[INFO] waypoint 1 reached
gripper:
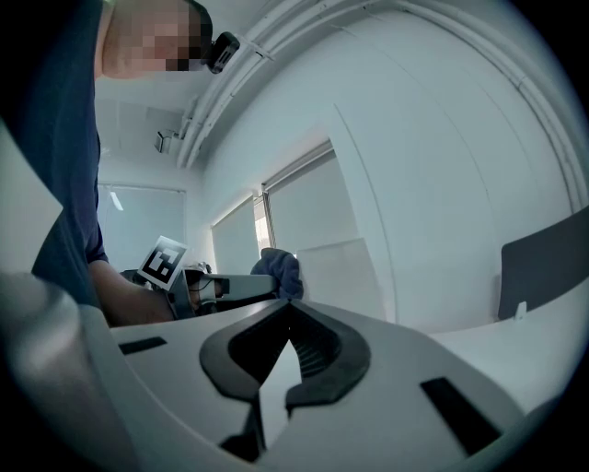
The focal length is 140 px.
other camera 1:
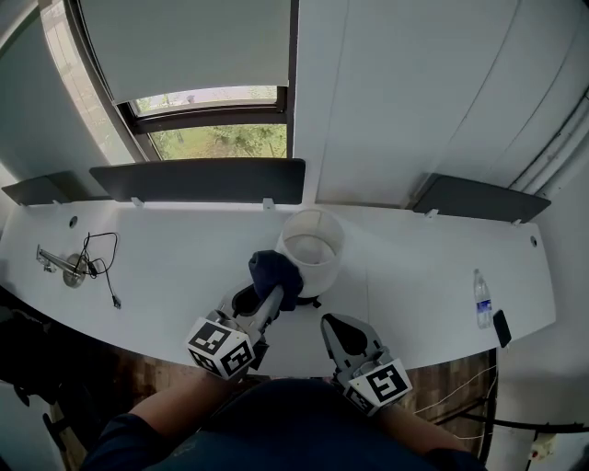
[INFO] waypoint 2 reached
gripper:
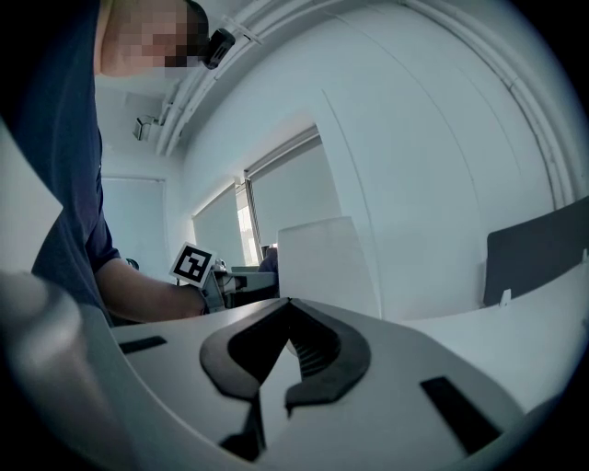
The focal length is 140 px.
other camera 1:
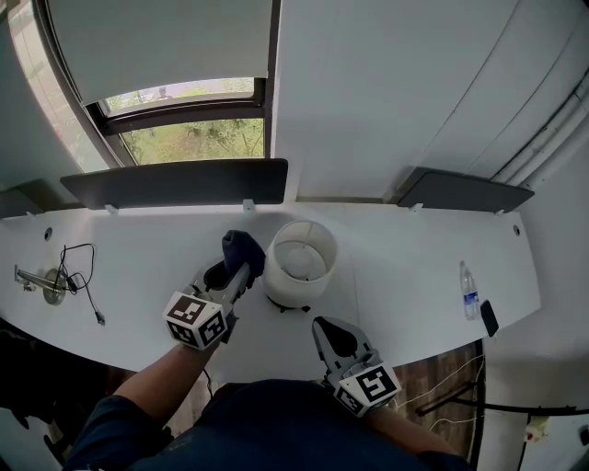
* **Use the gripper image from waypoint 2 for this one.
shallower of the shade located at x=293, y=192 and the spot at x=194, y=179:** The shade located at x=293, y=192.
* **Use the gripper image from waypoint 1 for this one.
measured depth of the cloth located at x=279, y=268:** 20.4 centimeters.
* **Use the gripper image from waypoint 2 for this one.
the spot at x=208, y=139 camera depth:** 121.8 centimeters.
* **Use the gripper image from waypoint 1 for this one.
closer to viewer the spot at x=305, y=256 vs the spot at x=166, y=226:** The spot at x=305, y=256.
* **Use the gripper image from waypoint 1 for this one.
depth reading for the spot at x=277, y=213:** 110.9 centimeters.
